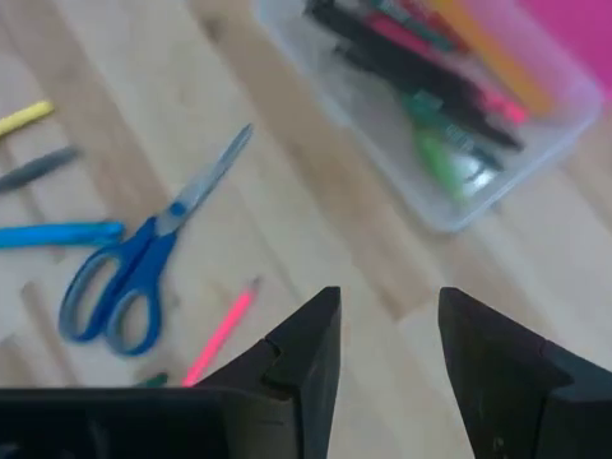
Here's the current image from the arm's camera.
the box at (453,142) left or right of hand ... Right.
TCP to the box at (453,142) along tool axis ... 194 millimeters.
